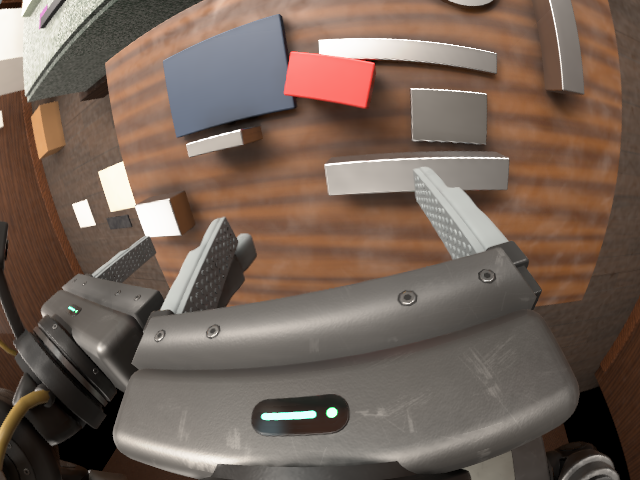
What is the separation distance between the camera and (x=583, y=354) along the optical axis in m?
1.199

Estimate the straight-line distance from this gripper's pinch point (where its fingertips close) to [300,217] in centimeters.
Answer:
20.6

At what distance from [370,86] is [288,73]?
7.8 cm

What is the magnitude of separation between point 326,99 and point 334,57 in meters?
0.041

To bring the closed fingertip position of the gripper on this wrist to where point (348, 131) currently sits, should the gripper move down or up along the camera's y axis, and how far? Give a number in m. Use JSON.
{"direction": "up", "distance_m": 0.105}

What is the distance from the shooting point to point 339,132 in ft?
0.962

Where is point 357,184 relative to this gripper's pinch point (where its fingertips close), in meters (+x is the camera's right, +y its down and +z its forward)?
(0.039, -0.039, 0.124)

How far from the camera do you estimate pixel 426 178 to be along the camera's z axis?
126 millimetres

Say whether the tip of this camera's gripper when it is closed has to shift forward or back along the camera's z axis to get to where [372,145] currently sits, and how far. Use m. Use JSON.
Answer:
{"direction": "forward", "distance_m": 0.141}

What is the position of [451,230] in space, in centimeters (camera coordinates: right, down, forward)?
(5.3, -0.4, 10.0)

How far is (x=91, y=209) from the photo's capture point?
5.084ft

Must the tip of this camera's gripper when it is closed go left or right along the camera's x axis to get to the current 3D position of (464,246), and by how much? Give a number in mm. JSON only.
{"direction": "right", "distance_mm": 53}

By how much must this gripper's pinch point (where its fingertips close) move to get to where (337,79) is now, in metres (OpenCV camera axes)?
(0.016, -0.126, 0.062)

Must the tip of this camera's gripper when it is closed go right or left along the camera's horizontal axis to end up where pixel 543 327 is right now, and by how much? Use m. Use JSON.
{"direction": "right", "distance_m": 0.046}

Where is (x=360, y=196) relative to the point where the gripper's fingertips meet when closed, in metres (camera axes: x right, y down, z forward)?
(0.050, -0.034, 0.173)

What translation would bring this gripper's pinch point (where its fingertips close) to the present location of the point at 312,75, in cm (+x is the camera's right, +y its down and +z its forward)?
(-0.7, -13.2, 6.5)

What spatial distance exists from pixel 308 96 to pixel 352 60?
0.053 meters

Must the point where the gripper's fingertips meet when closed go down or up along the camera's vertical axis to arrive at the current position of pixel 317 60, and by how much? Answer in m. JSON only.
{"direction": "up", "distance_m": 0.145}

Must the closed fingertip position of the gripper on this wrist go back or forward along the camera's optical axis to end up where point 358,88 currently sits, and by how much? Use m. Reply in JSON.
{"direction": "forward", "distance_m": 0.063}

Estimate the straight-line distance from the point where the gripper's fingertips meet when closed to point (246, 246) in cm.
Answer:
6.6
